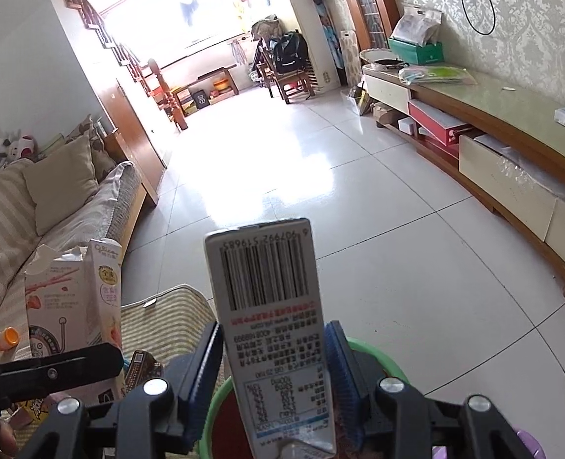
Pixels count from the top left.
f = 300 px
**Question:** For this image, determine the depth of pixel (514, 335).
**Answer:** 23.8 in

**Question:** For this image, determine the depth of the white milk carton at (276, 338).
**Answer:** 4.1 in

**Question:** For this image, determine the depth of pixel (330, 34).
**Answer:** 97.5 in

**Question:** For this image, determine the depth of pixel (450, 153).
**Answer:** 44.8 in

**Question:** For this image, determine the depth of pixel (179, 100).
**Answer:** 151.8 in

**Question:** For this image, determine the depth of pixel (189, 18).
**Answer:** 129.7 in

